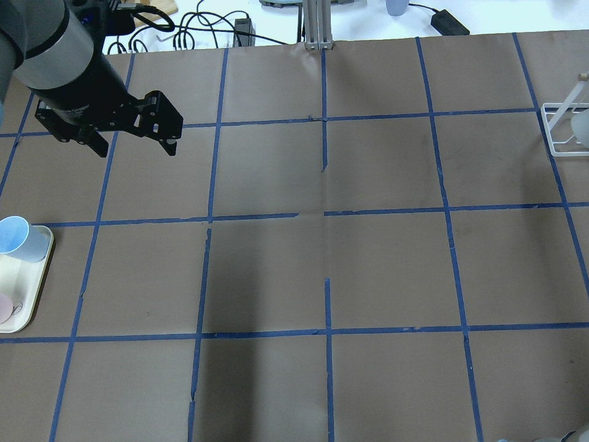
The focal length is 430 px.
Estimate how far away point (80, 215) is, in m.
0.91
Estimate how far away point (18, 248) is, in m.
0.81
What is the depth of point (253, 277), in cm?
83.5
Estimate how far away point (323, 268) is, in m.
0.84
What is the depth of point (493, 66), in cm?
101.6
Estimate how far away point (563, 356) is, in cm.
74.7
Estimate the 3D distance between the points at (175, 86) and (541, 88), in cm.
86.6
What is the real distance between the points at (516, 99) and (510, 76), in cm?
6.1
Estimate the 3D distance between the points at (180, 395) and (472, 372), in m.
0.51
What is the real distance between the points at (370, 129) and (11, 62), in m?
0.75
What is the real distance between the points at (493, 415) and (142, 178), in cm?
83.1
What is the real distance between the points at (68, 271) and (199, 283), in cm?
27.5
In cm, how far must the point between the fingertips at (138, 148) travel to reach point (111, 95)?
13.5
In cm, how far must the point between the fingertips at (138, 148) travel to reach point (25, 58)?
21.4
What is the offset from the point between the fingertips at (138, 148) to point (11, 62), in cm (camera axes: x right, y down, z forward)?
1.9, -1.7, -25.9
